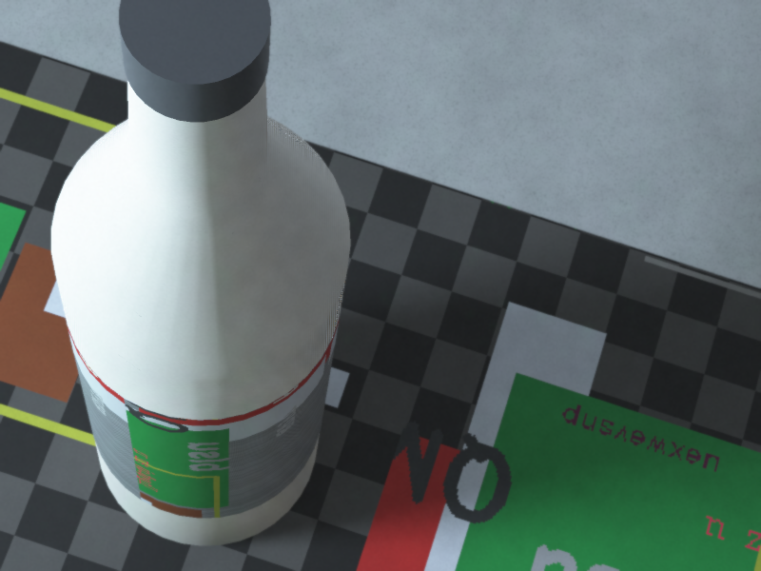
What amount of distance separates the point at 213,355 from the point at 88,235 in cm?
4.2

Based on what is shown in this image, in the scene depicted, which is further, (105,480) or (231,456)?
(105,480)

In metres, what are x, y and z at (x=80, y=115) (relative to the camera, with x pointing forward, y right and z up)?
(0.689, -0.111, 0.063)

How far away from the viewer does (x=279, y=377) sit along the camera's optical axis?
0.48 meters

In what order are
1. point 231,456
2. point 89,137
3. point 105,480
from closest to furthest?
point 231,456, point 105,480, point 89,137

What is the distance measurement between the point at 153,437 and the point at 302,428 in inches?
2.09

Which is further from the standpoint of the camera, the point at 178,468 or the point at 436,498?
the point at 436,498

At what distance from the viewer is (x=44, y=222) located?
0.67 m

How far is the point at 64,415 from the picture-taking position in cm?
64.8

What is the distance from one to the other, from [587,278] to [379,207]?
0.08 m

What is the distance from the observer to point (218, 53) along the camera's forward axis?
0.37m

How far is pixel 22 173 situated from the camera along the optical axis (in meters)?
0.68

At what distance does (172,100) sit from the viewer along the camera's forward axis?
37.1 cm

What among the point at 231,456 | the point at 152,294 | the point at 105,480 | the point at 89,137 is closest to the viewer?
the point at 152,294

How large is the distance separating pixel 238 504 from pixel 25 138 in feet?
0.58

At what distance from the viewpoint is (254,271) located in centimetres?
44.1

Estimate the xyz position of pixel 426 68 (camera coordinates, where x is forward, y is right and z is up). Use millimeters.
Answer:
(1411, 35, 164)

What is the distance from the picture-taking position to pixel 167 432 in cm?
51.1

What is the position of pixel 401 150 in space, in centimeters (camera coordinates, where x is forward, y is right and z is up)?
(138.5, 1.6, 10.0)

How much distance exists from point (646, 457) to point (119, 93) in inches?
9.23

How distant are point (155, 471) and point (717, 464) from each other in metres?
0.21

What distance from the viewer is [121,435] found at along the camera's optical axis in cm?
53.8

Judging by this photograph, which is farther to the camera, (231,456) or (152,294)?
(231,456)
